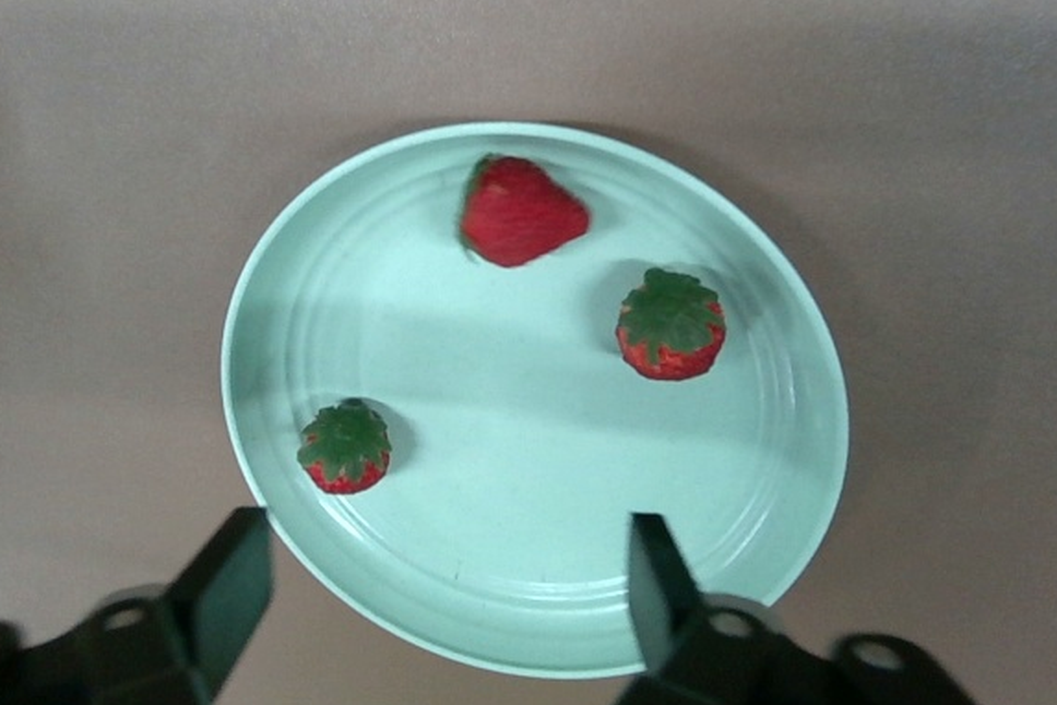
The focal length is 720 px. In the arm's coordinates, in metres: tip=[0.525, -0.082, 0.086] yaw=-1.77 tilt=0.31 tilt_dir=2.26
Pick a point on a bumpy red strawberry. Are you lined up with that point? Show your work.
Bumpy red strawberry: at (344, 454)
Spot straight below the gripper: (515, 391)
Gap right in the picture ≈ -0.056 m
Gap up in the picture ≈ -0.019 m
Picture right, in the arm's axes = (cos(yaw), sin(yaw)) = (cos(-1.77), sin(-1.77)) = (-0.198, -0.980)
Picture up, in the arm's axes = (-sin(yaw), cos(yaw)) = (0.980, -0.198)
Move = gap right × picture right + gap up × picture up = -0.056 × (-0.198, -0.980) + (-0.019) × (0.980, -0.198) = (-0.008, 0.059) m
New position = tip + move = (0.525, -0.082) + (-0.008, 0.059) = (0.517, -0.023) m
Distance to move = √((-0.008)² + 0.059²) = 0.060 m
Lined up (within 0.02 m)? 0.060 ≥ 0.02, so no
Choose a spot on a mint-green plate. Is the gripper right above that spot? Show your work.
Mint-green plate: at (532, 440)
Spot straight below the gripper: (515, 391)
Gap right in the picture ≈ 0.006 m
Gap up in the picture ≈ -0.018 m
Picture right, in the arm's axes = (cos(yaw), sin(yaw)) = (cos(-1.77), sin(-1.77)) = (-0.198, -0.980)
Picture up, in the arm's axes = (-sin(yaw), cos(yaw)) = (0.980, -0.198)
Move = gap right × picture right + gap up × picture up = 0.006 × (-0.198, -0.980) + (-0.018) × (0.980, -0.198) = (-0.019, -0.002) m
New position = tip + move = (0.525, -0.082) + (-0.019, -0.002) = (0.506, -0.084) m
Distance to move = √((-0.019)² + (-0.002)²) = 0.019 m
Lined up (within 0.02 m)? 0.019 < 0.02, so yes
